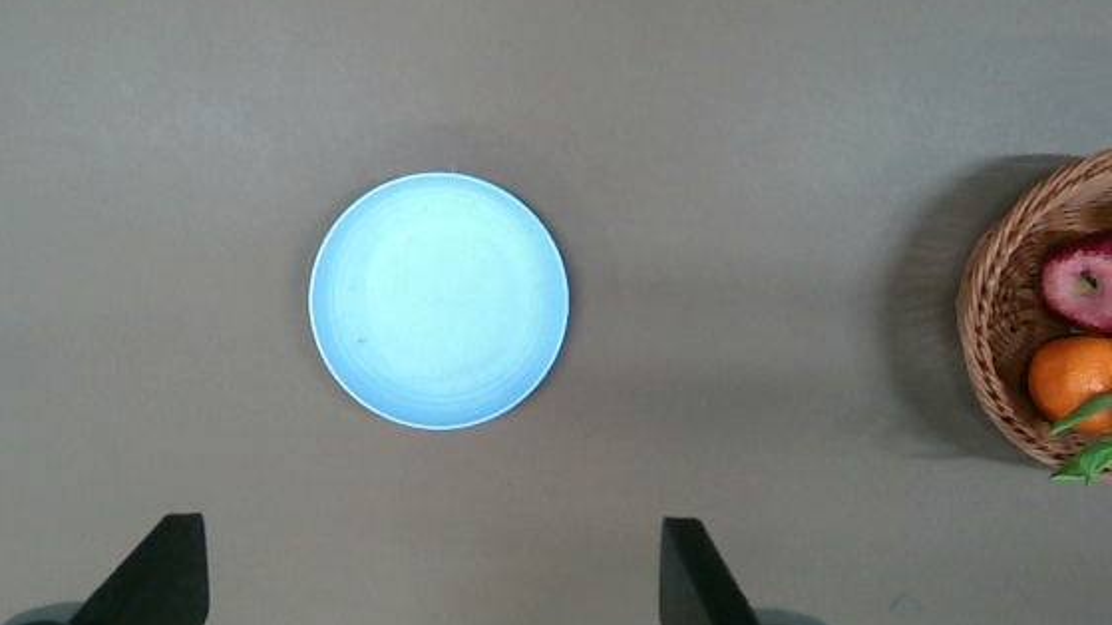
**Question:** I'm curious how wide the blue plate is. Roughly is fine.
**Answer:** Approximately 20 cm

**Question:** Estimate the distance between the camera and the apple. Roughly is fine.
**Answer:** Approximately 55 cm

